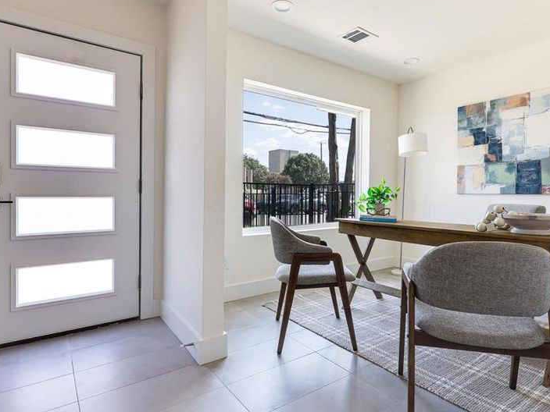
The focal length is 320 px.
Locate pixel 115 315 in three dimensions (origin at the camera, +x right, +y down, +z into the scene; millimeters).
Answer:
(-1300, 896, 2705)

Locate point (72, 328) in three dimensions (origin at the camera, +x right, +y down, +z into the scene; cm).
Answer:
(-154, 93, 254)

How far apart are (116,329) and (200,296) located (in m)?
1.00

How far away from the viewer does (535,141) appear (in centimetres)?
316

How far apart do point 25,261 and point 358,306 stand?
2.72 metres

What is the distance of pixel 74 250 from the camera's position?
2.54 metres

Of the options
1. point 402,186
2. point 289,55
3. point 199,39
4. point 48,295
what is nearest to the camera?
point 199,39

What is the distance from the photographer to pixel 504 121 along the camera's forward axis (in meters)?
3.40

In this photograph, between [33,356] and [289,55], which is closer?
[33,356]

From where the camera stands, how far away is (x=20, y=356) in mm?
2205

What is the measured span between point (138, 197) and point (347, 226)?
188 cm

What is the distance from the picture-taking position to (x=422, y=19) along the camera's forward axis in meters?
2.79

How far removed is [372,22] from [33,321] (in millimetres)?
3715

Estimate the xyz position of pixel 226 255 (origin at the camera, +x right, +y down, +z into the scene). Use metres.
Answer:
(-0.48, 0.49, 3.21)

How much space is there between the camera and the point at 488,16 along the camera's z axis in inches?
106

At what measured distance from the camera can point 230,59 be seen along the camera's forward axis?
10.3 feet

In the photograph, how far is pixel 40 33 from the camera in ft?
7.71

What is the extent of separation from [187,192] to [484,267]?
72.8 inches

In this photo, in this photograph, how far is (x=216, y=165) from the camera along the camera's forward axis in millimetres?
2088

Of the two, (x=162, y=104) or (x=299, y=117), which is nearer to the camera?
(x=162, y=104)

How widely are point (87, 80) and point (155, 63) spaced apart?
56cm

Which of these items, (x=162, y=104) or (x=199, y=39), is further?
(x=162, y=104)

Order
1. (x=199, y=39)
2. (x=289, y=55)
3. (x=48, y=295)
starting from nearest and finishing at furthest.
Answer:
1. (x=199, y=39)
2. (x=48, y=295)
3. (x=289, y=55)
